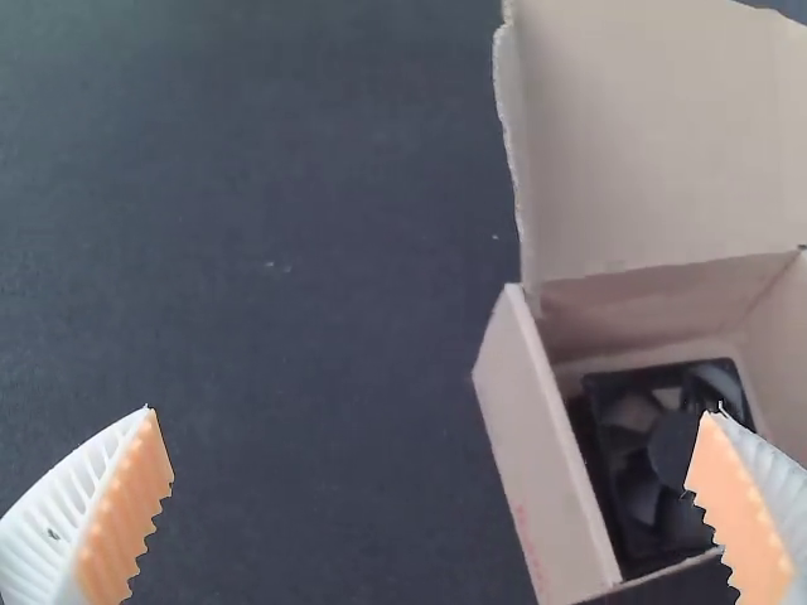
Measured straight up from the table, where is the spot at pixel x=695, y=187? 11.7 centimetres
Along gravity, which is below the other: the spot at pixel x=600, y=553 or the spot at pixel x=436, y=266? the spot at pixel x=436, y=266
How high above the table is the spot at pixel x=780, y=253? 9.0 centimetres
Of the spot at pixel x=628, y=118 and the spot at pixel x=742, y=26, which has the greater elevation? the spot at pixel x=742, y=26
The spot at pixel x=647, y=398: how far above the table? 1.6 centimetres
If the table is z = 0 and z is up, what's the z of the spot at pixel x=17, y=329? 0.0 centimetres
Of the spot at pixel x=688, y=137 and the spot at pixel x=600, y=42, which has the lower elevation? the spot at pixel x=688, y=137
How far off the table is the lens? 31.8 centimetres
